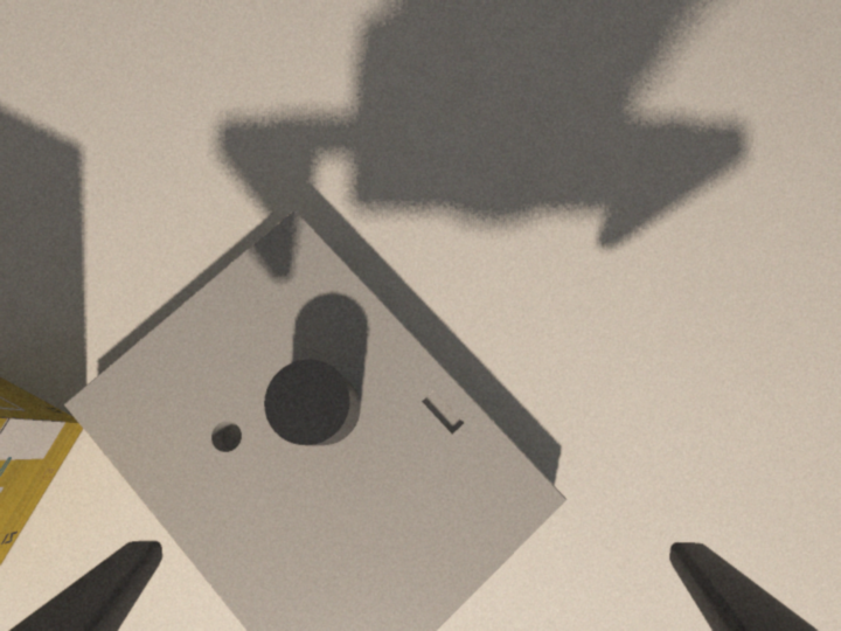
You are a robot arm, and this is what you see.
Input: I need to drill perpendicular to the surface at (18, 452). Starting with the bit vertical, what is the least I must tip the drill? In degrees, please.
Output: 90 deg
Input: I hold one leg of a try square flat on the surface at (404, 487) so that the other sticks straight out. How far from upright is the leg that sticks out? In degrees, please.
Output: 0 deg
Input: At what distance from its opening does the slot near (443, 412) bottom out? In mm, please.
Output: 4 mm
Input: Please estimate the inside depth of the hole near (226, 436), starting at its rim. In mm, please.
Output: 12 mm
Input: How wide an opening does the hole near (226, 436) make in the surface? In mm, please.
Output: 10 mm
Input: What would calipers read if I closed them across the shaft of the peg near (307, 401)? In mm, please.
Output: 23 mm
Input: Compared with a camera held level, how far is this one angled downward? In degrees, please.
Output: 78 deg
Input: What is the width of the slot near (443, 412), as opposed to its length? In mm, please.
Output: 5 mm
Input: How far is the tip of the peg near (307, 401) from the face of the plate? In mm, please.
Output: 31 mm
